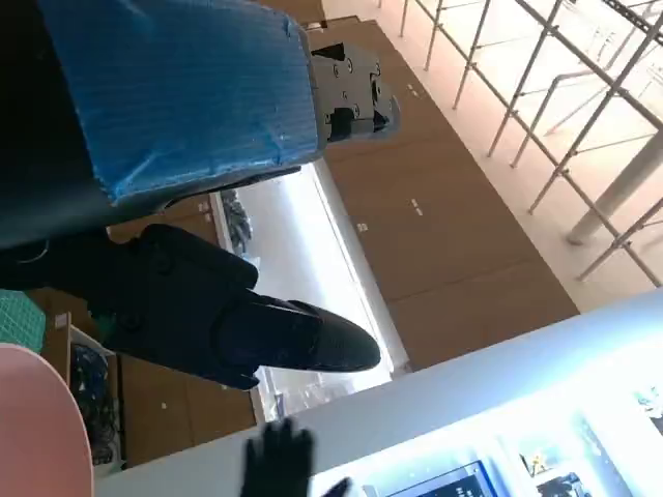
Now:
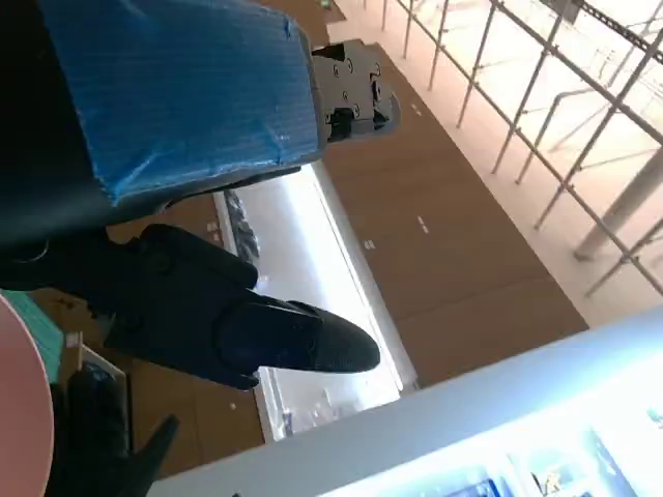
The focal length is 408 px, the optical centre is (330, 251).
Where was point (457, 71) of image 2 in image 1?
[455, 51]
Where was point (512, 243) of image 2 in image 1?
[505, 227]
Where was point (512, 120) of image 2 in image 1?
[509, 103]
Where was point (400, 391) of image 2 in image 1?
[391, 373]
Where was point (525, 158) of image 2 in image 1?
[521, 142]
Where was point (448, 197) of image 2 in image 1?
[442, 179]
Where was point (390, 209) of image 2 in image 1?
[384, 191]
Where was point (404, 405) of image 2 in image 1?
[397, 388]
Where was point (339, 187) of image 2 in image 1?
[333, 168]
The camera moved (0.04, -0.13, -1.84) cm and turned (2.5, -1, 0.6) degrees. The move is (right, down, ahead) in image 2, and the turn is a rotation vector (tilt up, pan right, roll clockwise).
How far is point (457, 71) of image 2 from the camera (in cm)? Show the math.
Match in image 1: (455, 51)
Lens distortion: small
Without the rotation = (455, 51) rotated by (-2.5, 1, -0.6) degrees = (458, 70)
Shift in x = 458 - 457 = 1 px, too small to triangulate
Depth by eye ≈ 342.9 cm
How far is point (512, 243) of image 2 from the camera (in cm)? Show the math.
Match in image 1: (505, 227)
Lens distortion: small
Without the rotation = (505, 227) rotated by (-2.5, 1, -0.6) degrees = (513, 243)
Shift in x = 513 - 512 = 1 px, too small to triangulate
Depth by eye ≈ 213.0 cm
